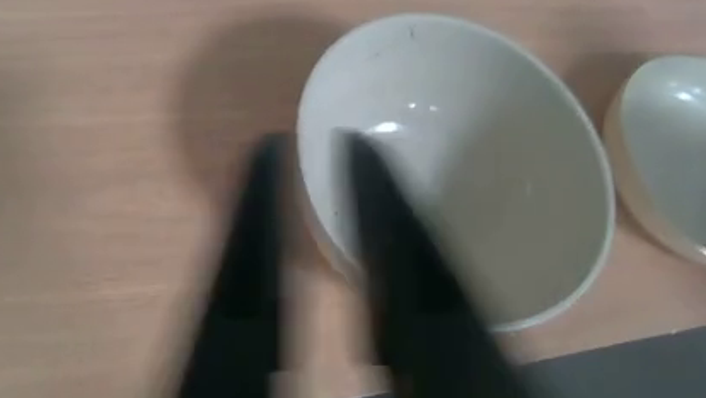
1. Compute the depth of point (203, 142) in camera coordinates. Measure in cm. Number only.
28.5
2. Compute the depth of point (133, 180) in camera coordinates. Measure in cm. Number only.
26.6
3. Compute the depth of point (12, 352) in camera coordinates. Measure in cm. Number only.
23.0
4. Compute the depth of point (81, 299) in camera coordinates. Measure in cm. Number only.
24.6
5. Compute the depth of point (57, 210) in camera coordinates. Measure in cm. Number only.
25.0
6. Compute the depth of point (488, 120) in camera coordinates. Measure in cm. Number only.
28.7
